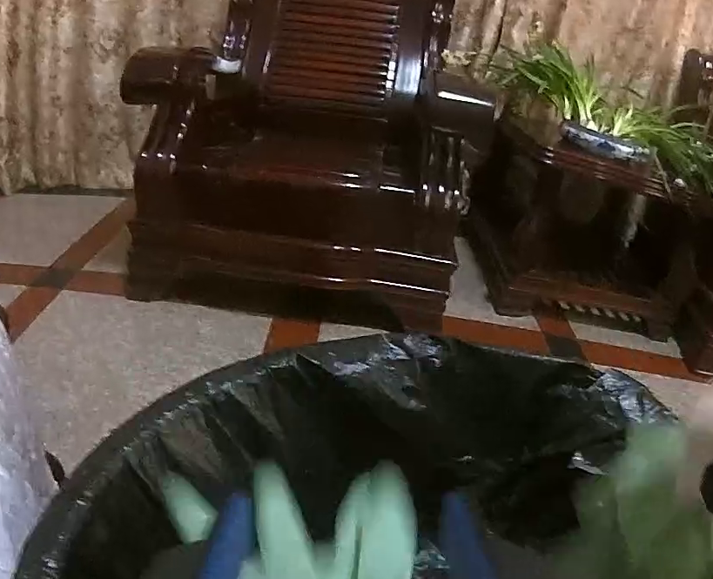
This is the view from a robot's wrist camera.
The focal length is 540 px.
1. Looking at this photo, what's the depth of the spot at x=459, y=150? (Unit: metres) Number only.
1.20
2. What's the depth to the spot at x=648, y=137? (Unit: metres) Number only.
1.37
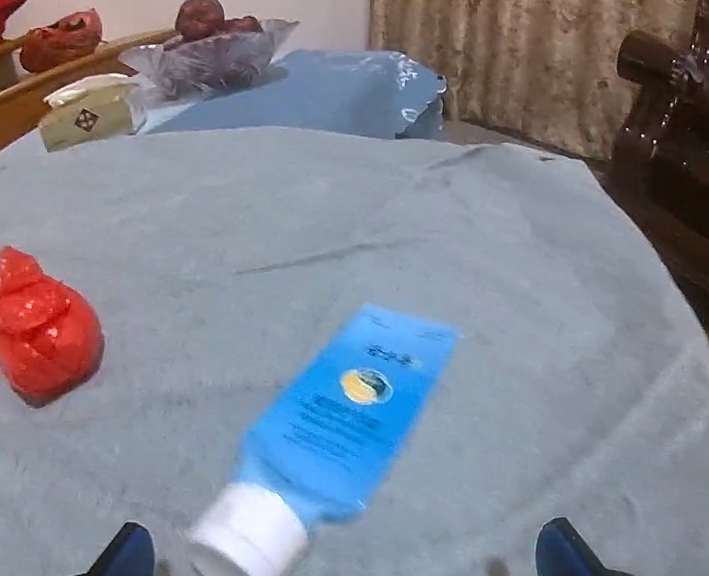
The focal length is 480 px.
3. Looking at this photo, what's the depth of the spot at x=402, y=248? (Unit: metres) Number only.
0.25
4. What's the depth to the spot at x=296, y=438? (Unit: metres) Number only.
0.15
